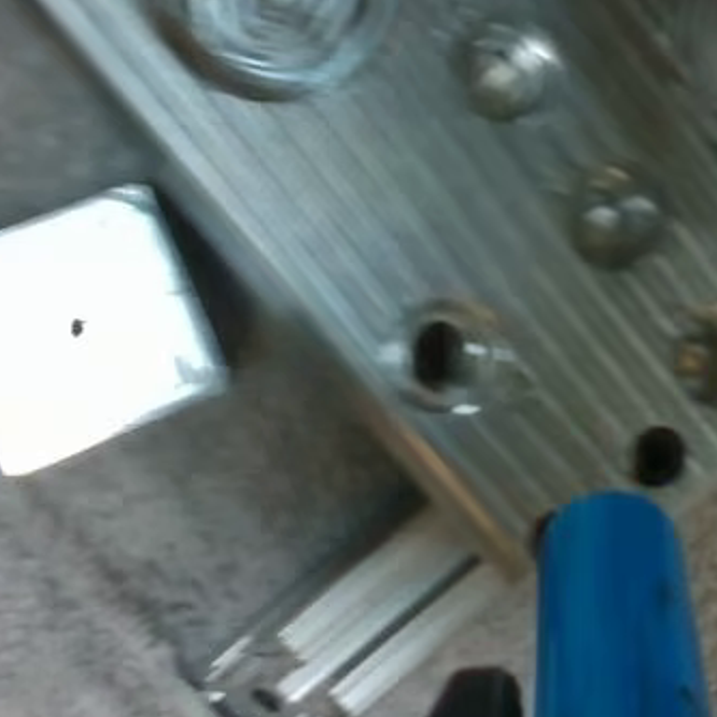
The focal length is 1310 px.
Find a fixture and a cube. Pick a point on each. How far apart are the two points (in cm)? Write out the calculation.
Fixture: at (558, 132), depth ≈ 21.5 cm
Cube: at (59, 330), depth ≈ 22.9 cm
Offset in the image plane ≈ 9.2 cm
Depth offset = 22.9 - 21.5 = 1.4 cm
Total distance = sqrt(offset in the image plane^2 + depth offset^2) = sqrt(9.2^2 + 1.4^2) = 9.3 cm
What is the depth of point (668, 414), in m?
0.224
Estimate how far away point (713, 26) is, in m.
0.219
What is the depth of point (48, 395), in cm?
22.9
